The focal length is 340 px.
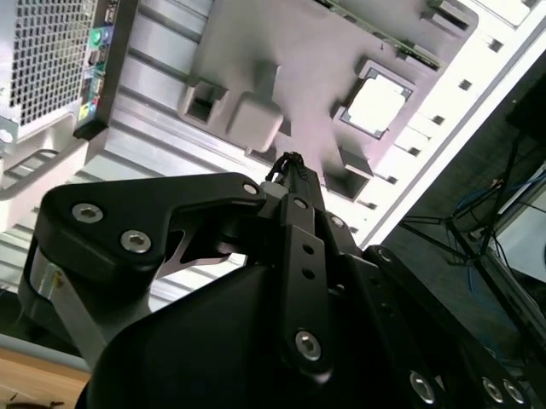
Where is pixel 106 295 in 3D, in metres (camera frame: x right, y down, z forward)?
(-0.037, 0.021, 0.075)

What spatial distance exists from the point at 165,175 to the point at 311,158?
0.171 meters

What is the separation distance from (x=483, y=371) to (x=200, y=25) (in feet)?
1.077

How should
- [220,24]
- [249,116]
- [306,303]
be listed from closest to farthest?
[306,303]
[249,116]
[220,24]

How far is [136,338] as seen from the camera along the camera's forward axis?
0.060m

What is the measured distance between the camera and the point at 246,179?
0.123 metres

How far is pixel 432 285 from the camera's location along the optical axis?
5.222 ft

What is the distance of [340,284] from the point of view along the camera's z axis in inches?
4.07

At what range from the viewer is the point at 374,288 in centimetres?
9.3

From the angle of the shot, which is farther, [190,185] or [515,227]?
[515,227]

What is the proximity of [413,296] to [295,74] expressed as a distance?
0.878 feet

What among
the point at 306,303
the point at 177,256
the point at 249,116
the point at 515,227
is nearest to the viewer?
the point at 306,303

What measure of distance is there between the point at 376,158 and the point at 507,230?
1187 mm

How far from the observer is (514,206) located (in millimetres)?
1235

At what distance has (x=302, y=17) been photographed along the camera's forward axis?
29.9 cm

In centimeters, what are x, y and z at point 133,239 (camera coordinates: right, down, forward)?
(-3.1, 0.9, 7.7)

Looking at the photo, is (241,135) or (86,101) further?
(86,101)

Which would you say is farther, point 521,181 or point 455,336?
point 521,181

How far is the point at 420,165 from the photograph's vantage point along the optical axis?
37.8cm

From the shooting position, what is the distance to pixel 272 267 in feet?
0.313

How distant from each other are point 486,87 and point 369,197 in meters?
0.161

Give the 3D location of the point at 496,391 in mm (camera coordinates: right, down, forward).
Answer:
(54, 45, 80)

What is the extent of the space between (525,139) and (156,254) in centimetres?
148.1
